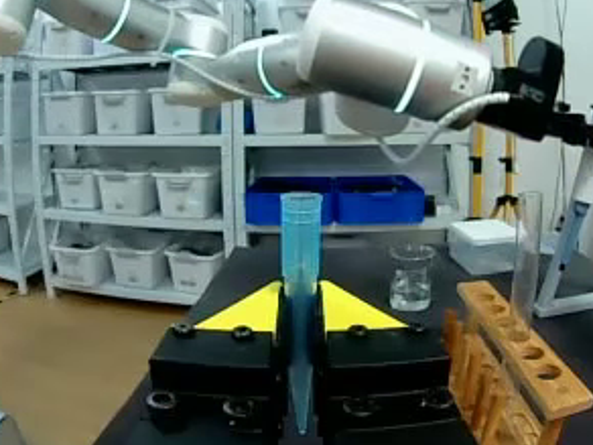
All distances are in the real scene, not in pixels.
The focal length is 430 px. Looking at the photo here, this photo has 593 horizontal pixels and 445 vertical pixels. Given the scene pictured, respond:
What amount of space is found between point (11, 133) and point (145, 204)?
96.7 centimetres

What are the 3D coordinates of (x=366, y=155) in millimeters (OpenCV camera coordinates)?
(417, -394, 2505)

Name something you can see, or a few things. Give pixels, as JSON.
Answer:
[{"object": "bluish tube", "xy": [299, 236]}]

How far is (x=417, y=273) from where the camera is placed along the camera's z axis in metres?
0.566

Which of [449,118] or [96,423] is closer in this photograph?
[449,118]

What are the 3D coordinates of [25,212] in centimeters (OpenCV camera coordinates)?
(-179.2, 2.2, 244.9)

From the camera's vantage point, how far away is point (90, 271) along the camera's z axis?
2.185m

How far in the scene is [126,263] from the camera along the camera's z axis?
2.211 m

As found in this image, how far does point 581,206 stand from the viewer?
17.42 inches

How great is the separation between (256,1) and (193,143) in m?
1.027

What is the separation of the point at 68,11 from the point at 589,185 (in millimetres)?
765

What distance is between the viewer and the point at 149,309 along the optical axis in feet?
7.438

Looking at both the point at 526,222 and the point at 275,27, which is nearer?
the point at 526,222

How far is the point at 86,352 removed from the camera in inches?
69.57

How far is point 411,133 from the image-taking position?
1902mm

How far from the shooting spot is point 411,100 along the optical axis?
386 millimetres

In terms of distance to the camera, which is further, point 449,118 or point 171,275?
point 171,275

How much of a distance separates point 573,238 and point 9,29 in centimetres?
79.2
